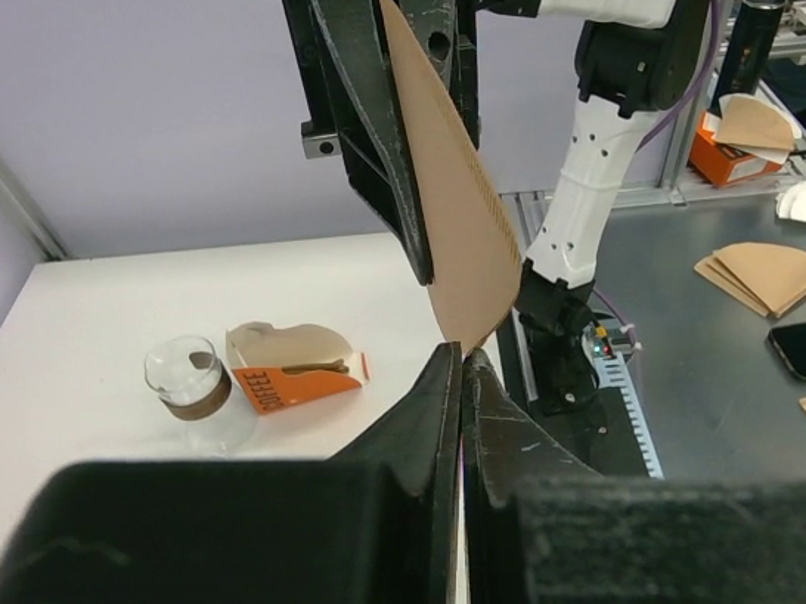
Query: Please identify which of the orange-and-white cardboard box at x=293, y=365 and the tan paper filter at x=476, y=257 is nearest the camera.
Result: the tan paper filter
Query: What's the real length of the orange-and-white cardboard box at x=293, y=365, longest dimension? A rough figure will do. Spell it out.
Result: fourteen centimetres
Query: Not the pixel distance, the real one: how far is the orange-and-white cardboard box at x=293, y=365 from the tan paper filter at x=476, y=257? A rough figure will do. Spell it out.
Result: fifty-four centimetres
